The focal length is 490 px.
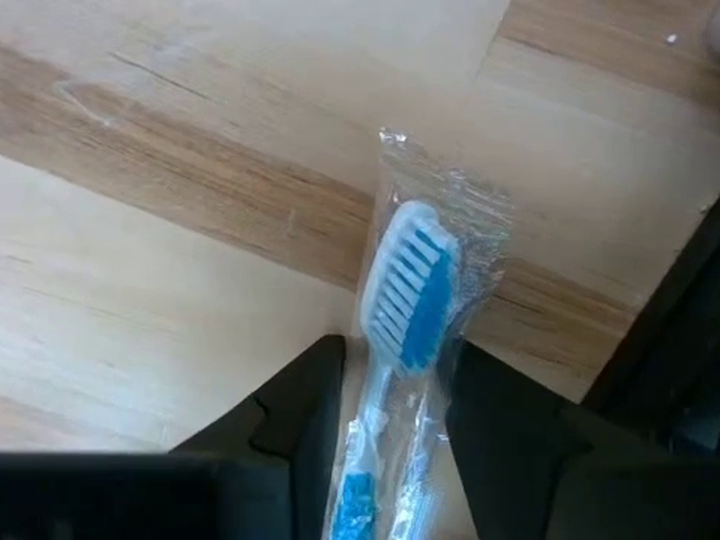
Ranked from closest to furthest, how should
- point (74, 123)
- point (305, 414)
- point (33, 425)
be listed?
point (305, 414) → point (74, 123) → point (33, 425)

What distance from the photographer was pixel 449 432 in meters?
0.099

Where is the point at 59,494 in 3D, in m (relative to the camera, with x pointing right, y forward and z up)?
(-0.022, 0.035, -0.017)

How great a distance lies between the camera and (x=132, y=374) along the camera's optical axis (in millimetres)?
106

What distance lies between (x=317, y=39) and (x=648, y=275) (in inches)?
3.31

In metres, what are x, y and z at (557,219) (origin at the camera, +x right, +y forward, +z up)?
(0.040, 0.101, 0.010)

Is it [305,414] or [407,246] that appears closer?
[305,414]

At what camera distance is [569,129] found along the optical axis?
9.5cm

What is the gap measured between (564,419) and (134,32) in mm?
94

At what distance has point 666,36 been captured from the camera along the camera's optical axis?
0.091 m

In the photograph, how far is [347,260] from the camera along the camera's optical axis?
0.101 meters

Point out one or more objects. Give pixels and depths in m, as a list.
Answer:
- wrapped blue toothbrush [407, 306]: 0.092 m

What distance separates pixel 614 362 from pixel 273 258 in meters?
0.079

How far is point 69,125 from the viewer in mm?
89

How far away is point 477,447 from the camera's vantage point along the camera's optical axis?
0.083 metres

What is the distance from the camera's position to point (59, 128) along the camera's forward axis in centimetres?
8.9

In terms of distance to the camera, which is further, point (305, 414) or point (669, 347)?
point (669, 347)

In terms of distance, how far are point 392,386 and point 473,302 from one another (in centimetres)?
2.5
